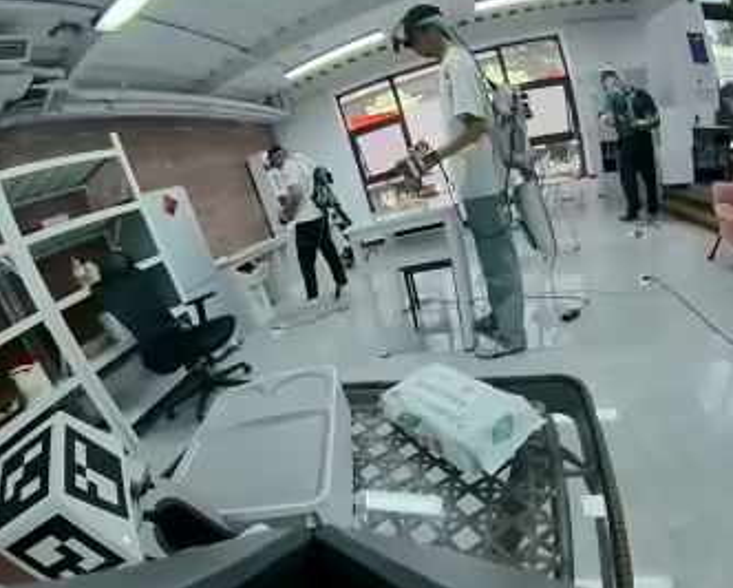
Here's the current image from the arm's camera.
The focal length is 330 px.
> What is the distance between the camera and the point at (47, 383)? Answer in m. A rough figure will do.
approximately 1.3 metres
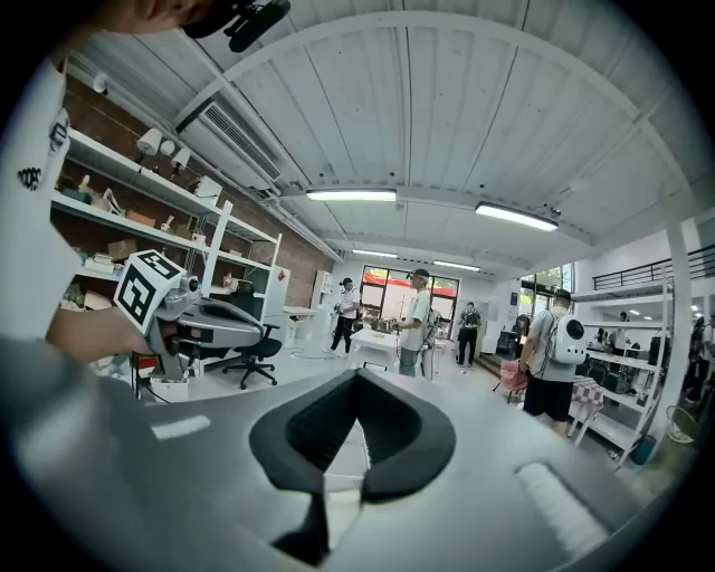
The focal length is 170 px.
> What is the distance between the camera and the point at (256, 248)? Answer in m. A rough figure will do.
approximately 2.6 metres
